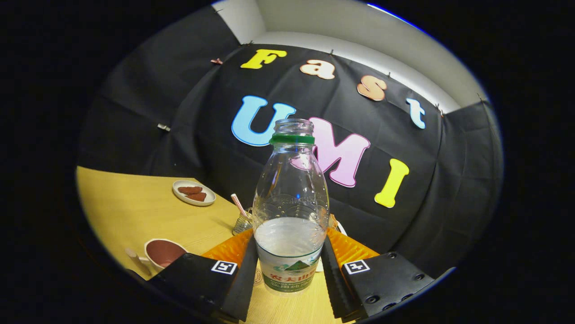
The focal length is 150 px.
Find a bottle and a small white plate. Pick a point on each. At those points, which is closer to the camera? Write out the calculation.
Bottle: at (290, 207), depth ≈ 9.3 cm
Small white plate: at (182, 182), depth ≈ 56.5 cm
Comparison: 9.3 < 56.5
Answer: bottle
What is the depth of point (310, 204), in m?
0.10
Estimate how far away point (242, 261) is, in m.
0.08
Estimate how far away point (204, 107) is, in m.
0.79
